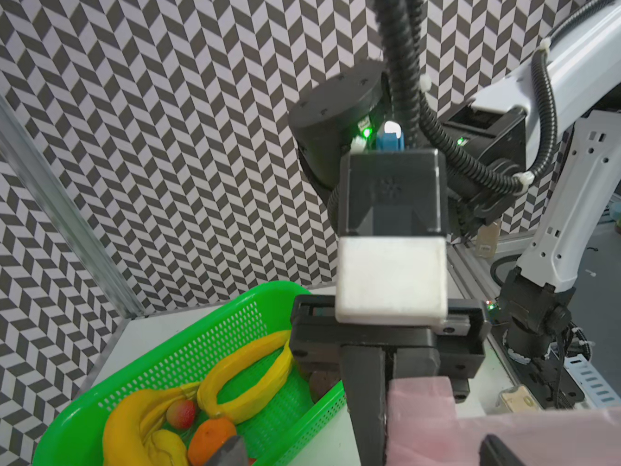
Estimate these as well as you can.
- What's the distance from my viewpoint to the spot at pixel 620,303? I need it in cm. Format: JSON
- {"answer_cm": 47.6}
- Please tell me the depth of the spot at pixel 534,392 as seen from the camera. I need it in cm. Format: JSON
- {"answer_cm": 38.6}
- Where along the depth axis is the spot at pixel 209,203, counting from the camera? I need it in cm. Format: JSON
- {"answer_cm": 66.4}
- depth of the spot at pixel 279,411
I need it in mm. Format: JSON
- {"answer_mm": 457}
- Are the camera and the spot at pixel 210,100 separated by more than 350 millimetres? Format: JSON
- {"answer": true}
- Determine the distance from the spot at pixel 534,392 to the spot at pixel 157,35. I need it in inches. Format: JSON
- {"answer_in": 29.0}
